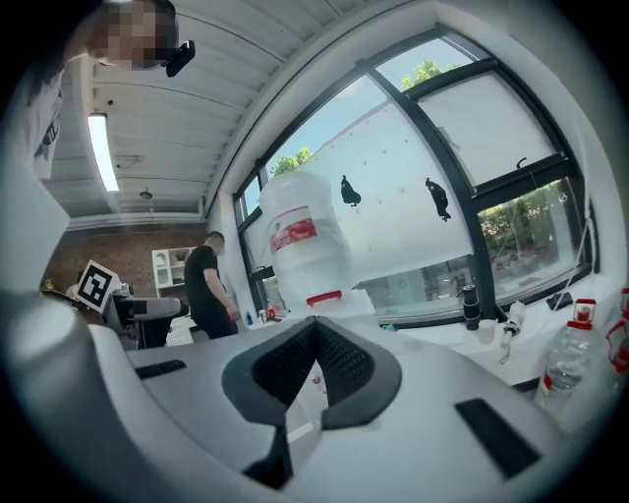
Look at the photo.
Estimate how far from the lens the spot at [415, 217] is. Measure in cm.
84.9
How far is the spot at [311, 139] from where the picture was taken? Measure in cm.
137.2
Need the farther of the spot at [389, 256] and the spot at [255, 177] from the camera.
spot at [255, 177]
From where the camera is, is the spot at [179, 216] the more distant one compared to the spot at [406, 117]? Reply YES or NO.
YES
Please tell me the depth of the spot at [427, 155] as seen from the camera. Measure in cm.
74.7
How far off is the spot at [406, 117] from the spot at [255, 177]? Measure in cm.
211.3
Say how far the spot at [427, 155] is from the spot at [415, 217]. Measure in cm.
42.5
